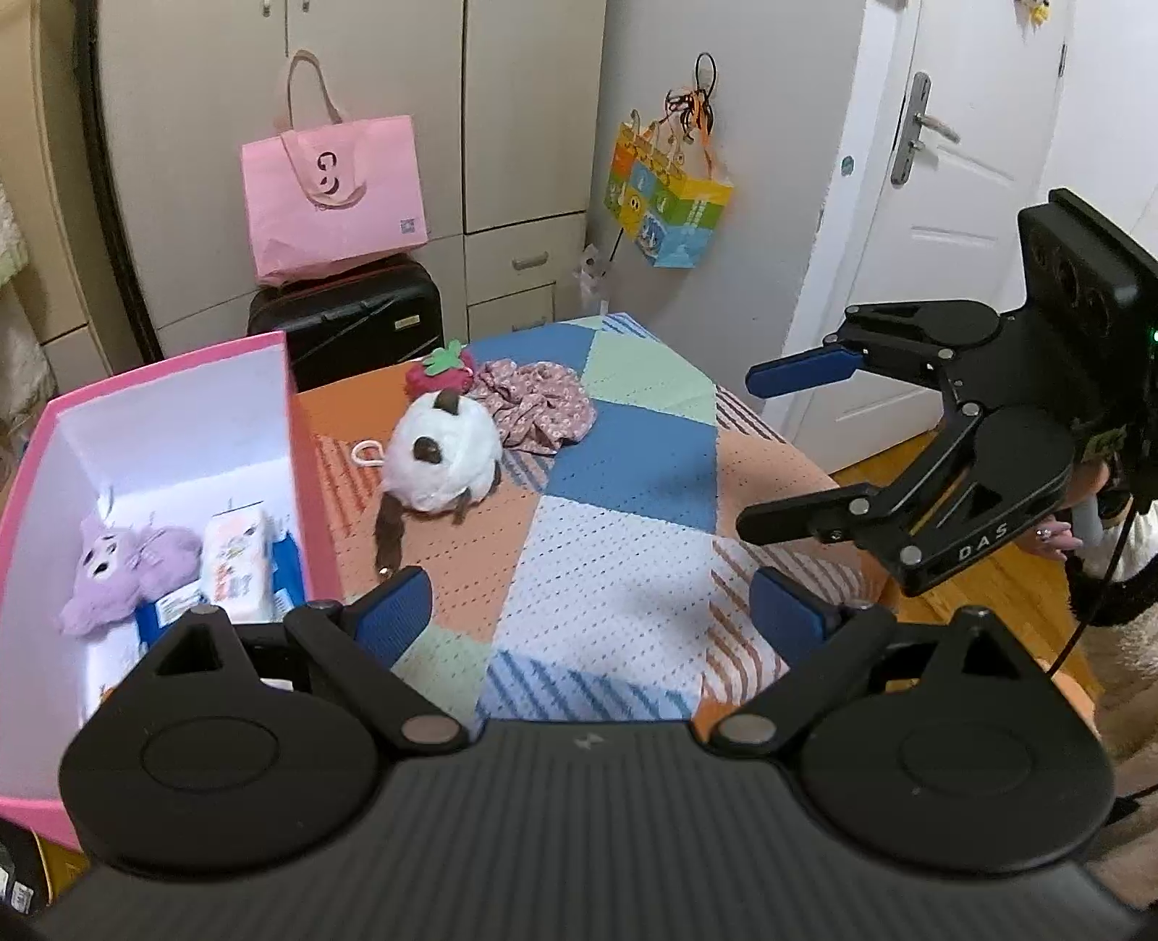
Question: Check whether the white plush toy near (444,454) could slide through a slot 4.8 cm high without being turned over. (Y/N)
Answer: N

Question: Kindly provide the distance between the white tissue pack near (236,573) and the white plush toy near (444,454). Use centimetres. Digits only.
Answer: 14.4

